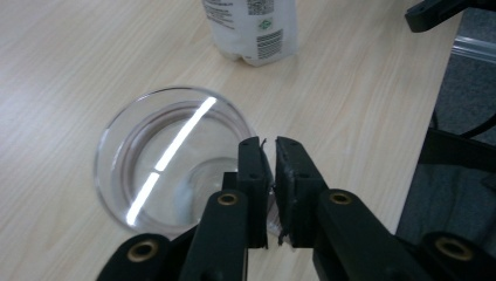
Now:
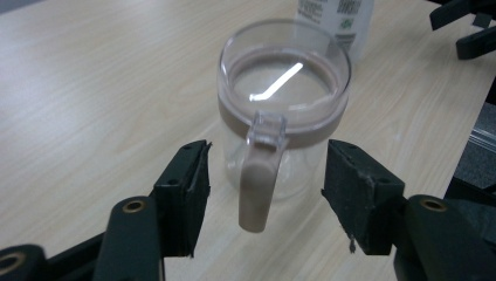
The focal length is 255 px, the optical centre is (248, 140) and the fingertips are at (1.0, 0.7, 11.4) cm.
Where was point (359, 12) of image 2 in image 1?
[276, 8]
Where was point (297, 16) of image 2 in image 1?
[208, 21]
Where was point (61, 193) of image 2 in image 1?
out of view
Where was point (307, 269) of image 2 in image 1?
out of view
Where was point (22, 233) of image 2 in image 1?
out of view
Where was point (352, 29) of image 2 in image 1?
[275, 27]
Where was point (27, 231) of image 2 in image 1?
out of view
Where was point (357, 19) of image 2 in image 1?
[277, 15]
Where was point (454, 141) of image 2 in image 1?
[410, 139]
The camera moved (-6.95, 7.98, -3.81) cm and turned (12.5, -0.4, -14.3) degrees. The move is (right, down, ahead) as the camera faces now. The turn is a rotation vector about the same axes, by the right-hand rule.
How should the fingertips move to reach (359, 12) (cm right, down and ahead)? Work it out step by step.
Same point in image 1: (276, 8)
Lens distortion: small
With the camera's turn undone = (276, 8) rotated by (-12.5, 0.4, 14.3) degrees = (298, 82)
Shift in y = 82 − 12 = 70 px
Pixels from centre = 82 − 140 = -58 px
Depth = (focal length × move down − pixels from centre × move ahead) / shift = (255 × 7.98 − (-58) × (-3.81)) / 70 = (2034.9 − 220.98) / 70 = 1813.92 / 70 = 25.9 cm
Right of the camera ≈ 11.5 cm
Down from the camera ≈ -13.2 cm
From the fingertips = (right, down, depth) − fingertips = (11.5, -13.2, 25.9) − (1.0, 0.7, 11.4) = (10.5, -13.9, 14.5) cm
Between the fingers? no
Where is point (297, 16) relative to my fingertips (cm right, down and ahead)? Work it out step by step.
Same point in image 1: (208, 21)
Lens distortion: small
With the camera's turn undone = (208, 21) rotated by (-12.5, 0.4, 14.3) degrees = (234, 78)
Shift in x = 234 − 297 = -63 px
Pixels from centre = 234 − 248 = -14 px
Depth = (focal length × move right − pixels from centre × move ahead) / shift = (255 × (-6.95) − (-14) × (-3.81)) / (-63) = (-1772.25 − 53.34) / (-63) = -1825.59 / (-63) = 29.0 cm
Right of the camera ≈ 5.7 cm
Down from the camera ≈ -14.1 cm
From the fingertips = (right, down, depth) − fingertips = (5.7, -14.1, 29.0) − (1.0, 0.7, 11.4) = (4.7, -14.8, 17.6) cm
Between the fingers? no
